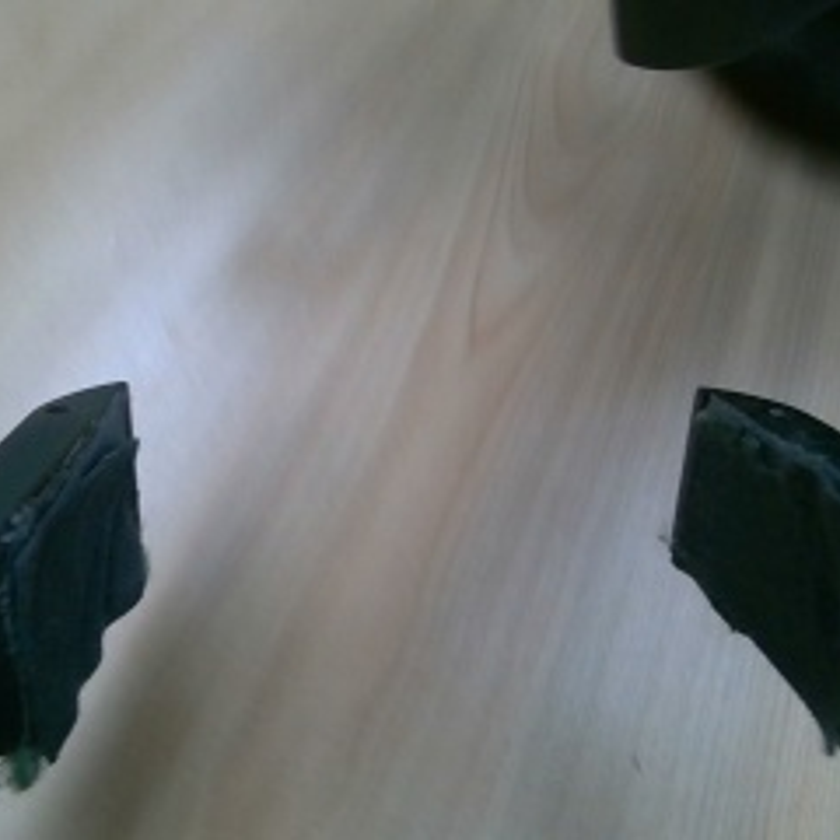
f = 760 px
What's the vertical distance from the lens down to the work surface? The camera is at 0.153 m.
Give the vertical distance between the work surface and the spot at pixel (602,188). It's 0.000 m up.
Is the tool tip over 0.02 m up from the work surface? Yes
